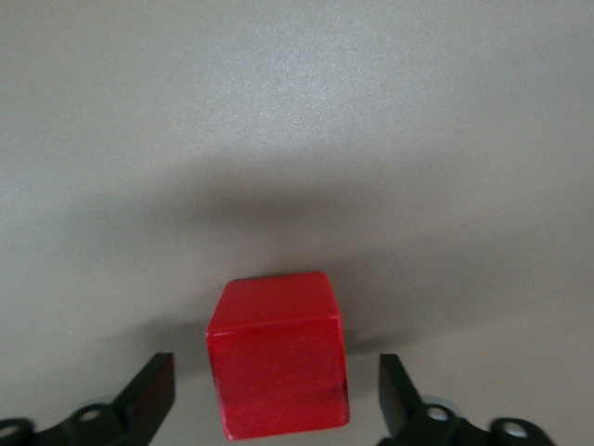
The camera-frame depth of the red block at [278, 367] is 13.6 centimeters.
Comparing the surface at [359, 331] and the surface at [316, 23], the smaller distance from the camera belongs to the surface at [316, 23].
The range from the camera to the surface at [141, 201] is 16.4 centimeters.
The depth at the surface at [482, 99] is 16.1 centimeters.
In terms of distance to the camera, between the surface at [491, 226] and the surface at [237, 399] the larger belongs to the surface at [491, 226].
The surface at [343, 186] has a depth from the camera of 16.6 centimeters.
